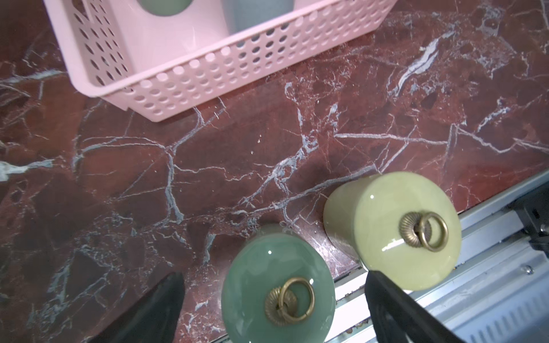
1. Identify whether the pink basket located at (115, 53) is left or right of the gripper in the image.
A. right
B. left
B
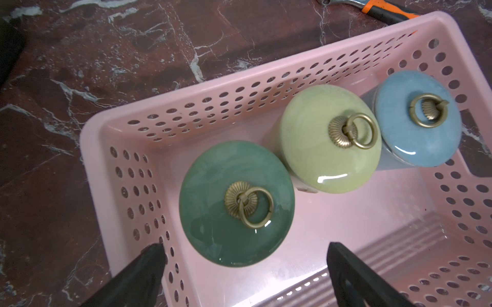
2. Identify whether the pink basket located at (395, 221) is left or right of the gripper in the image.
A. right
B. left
A
